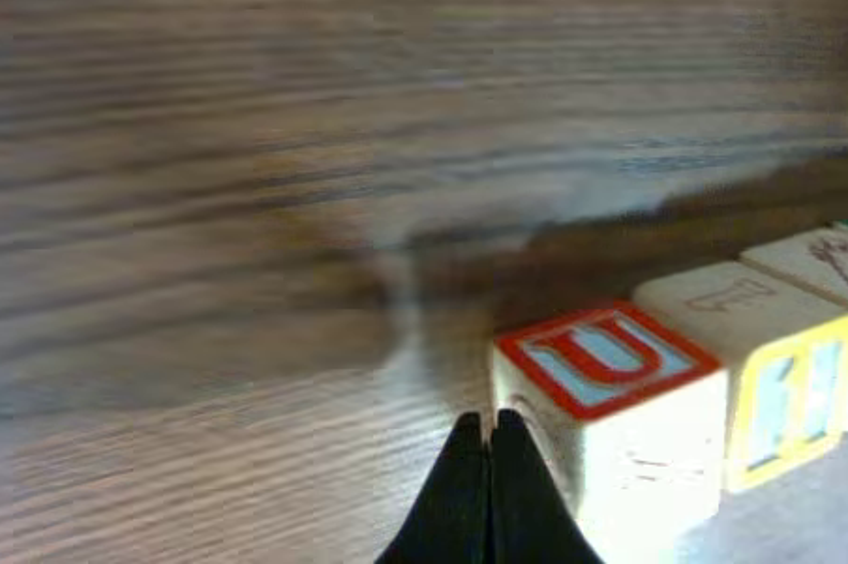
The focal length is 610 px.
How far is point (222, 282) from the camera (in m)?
0.09
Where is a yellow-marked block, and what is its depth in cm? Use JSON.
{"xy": [783, 338], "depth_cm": 10.5}
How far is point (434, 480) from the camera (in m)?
0.07
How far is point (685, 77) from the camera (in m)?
0.12
